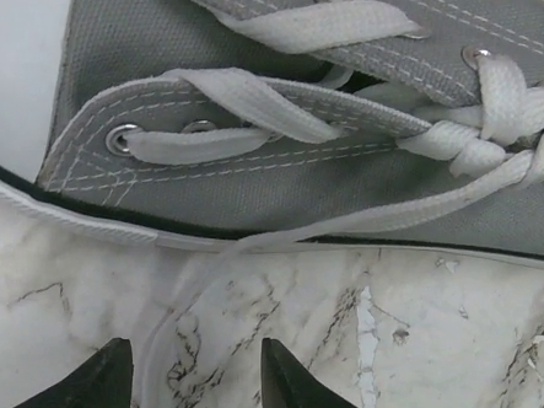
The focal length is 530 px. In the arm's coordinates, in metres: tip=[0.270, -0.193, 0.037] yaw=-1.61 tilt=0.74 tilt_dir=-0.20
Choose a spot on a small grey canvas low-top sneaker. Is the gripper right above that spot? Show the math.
Small grey canvas low-top sneaker: at (456, 117)
Spot straight below the gripper: (186, 330)
Error right in the image: about 0.049 m
Error up in the image: about 0.058 m
Image right, in the arm's axes = (cos(yaw), sin(yaw)) = (cos(-1.61), sin(-1.61)) = (-0.039, -0.999)
Image up, in the arm's axes = (-sin(yaw), cos(yaw)) = (0.999, -0.039)
Move = error right * image right + error up * image up = 0.049 * (-0.039, -0.999) + 0.058 * (0.999, -0.039) = (0.056, -0.051) m
New position = tip + move = (0.270, -0.193) + (0.056, -0.051) = (0.326, -0.244) m
Distance to move = sqrt(0.056^2 + (-0.051)^2) = 0.076 m
Lined up (within 0.02 m)? 0.076 >= 0.02, so no
